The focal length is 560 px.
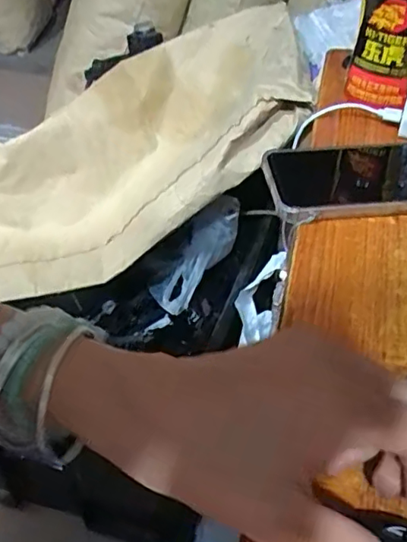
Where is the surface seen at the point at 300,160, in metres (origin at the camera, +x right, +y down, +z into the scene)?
(0.077, -0.087, 0.442)

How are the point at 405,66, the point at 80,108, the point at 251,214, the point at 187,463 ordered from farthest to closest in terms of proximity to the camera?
1. the point at 251,214
2. the point at 80,108
3. the point at 405,66
4. the point at 187,463

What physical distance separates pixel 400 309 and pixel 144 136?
545mm

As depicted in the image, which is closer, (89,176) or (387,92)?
(387,92)

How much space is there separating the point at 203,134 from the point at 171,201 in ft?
0.482

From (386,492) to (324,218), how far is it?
0.208 meters

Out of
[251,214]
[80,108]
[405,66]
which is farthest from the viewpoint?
[251,214]

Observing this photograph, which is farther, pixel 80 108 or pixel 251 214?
pixel 251 214

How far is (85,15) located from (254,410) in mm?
1446

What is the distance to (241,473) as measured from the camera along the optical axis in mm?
179

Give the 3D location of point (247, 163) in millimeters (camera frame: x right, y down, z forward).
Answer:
(53, -127, 669)

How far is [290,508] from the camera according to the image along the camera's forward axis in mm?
180

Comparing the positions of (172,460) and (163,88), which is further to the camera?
(163,88)

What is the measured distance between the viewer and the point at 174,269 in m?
0.806

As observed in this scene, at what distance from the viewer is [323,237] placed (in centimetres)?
38.0

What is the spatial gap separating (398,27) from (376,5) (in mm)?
26

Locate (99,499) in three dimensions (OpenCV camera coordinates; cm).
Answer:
(-13.2, 29.5, 72.9)

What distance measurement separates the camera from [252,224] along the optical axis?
0.865 meters

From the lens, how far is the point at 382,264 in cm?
34.9

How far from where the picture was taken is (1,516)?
83.5cm

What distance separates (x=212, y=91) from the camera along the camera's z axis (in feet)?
2.568

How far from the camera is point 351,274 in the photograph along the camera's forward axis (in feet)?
1.152

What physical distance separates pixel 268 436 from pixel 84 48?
4.701 feet
